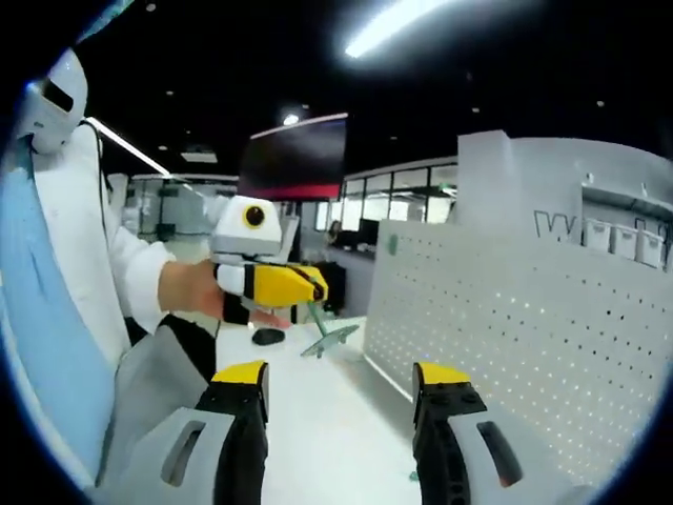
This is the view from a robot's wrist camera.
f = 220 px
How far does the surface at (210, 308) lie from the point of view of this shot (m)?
0.233 metres.
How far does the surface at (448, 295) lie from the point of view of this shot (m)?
0.346 metres.
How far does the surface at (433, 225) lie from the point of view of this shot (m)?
0.378 metres.
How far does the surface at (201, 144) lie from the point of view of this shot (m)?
3.319 metres.
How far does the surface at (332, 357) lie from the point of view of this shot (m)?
0.561 metres.
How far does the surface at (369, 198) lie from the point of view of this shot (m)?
5.226 metres.
